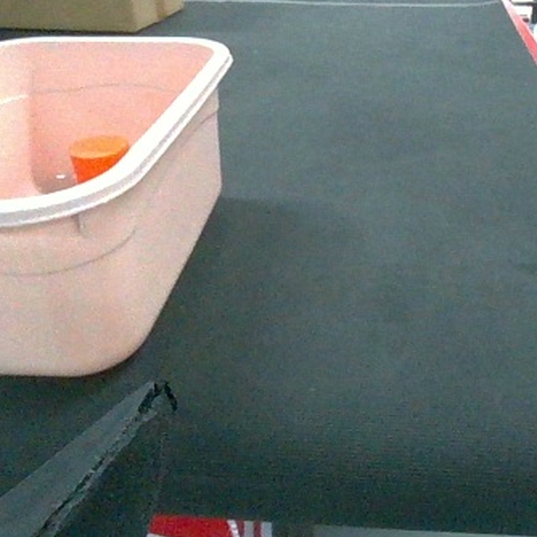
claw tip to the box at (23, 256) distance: 31.3 cm
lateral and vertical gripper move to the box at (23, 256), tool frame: left: 19.7 cm, down: 10.4 cm
